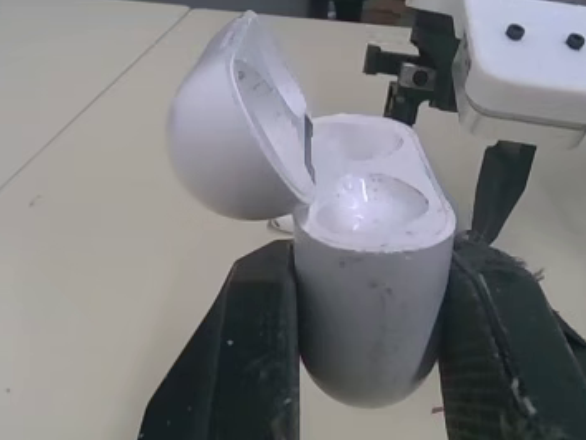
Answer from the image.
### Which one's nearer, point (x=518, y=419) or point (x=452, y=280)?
point (x=518, y=419)

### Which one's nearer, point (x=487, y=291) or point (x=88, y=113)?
point (x=487, y=291)

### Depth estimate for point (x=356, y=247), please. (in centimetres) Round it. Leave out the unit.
7

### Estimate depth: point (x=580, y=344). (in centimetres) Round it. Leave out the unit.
7

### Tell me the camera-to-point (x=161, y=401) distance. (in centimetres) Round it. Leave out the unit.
7

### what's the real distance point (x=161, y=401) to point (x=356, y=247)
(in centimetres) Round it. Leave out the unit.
3

